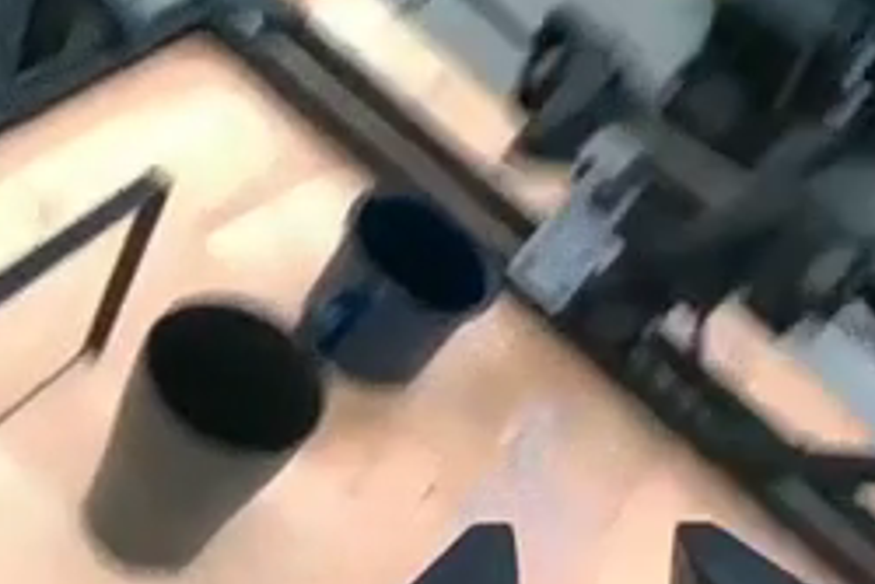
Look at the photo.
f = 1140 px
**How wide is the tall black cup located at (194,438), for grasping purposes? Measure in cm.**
6.5 cm

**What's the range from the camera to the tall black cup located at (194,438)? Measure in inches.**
16.8 in

